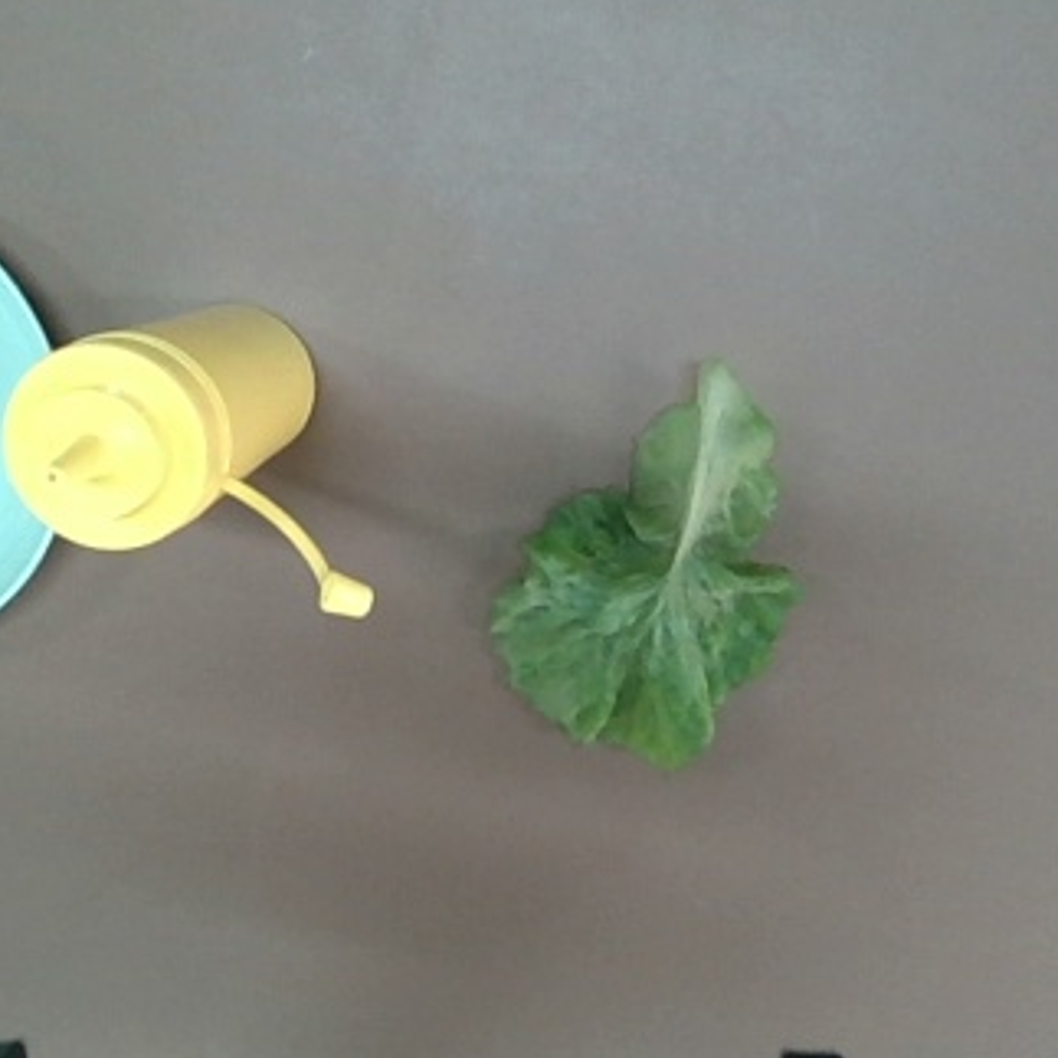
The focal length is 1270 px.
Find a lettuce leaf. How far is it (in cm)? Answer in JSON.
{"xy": [640, 614], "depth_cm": 52.8}
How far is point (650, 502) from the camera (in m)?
0.523
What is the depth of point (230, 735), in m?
0.573
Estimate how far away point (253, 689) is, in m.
0.566
